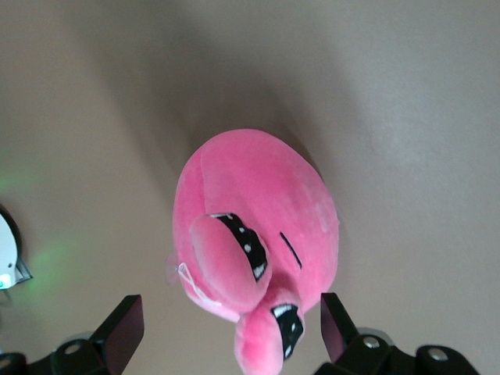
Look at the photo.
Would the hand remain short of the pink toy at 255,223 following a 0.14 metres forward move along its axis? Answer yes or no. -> no
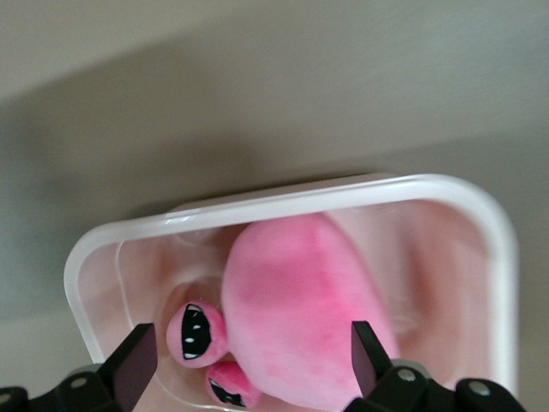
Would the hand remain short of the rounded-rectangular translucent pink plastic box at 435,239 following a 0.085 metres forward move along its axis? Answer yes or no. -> yes
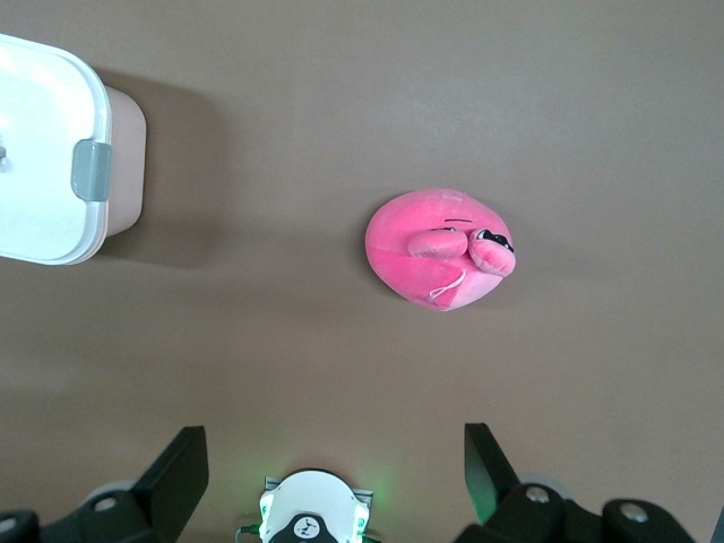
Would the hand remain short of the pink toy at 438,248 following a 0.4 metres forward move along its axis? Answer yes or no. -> no
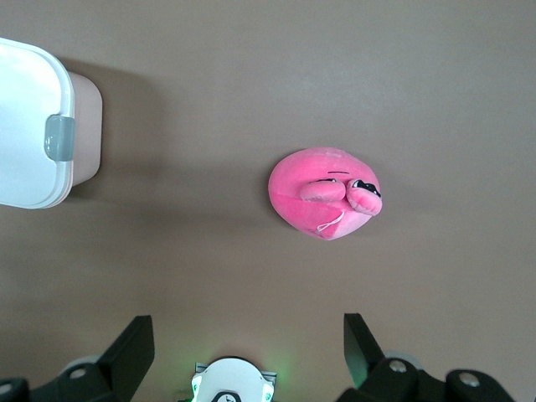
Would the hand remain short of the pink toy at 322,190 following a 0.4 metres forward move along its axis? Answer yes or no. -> no
